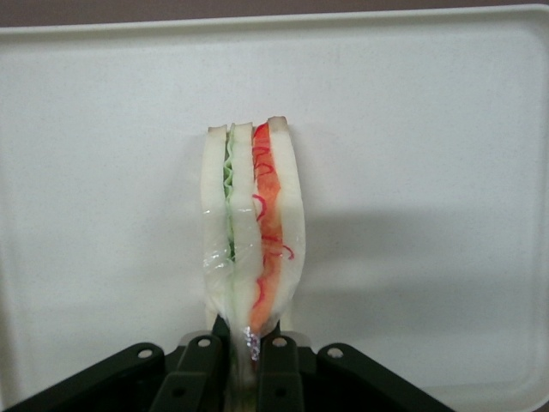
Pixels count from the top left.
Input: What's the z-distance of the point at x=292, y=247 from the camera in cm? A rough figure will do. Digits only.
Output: 14
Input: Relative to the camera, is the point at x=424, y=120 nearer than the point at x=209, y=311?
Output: no
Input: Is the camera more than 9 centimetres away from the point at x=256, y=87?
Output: yes
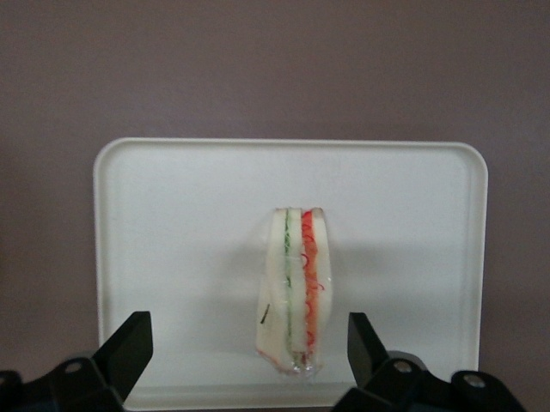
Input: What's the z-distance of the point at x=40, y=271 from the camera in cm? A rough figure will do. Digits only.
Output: 32
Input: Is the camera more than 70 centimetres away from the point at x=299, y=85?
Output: no
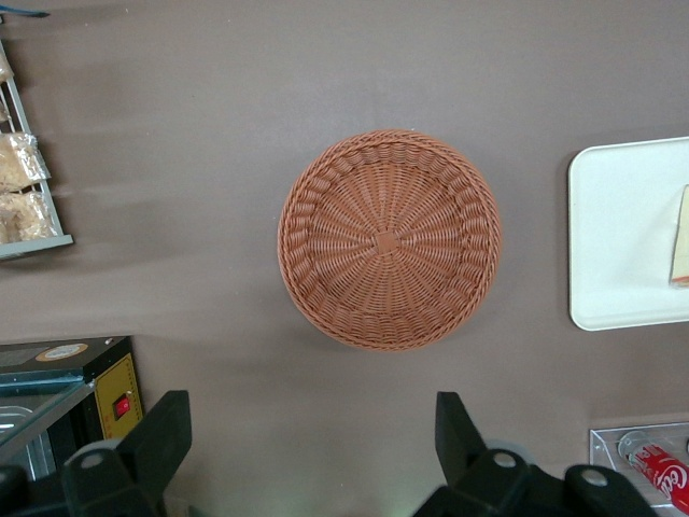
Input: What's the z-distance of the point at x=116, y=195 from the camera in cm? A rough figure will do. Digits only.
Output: 59
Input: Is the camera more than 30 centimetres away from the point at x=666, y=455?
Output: yes
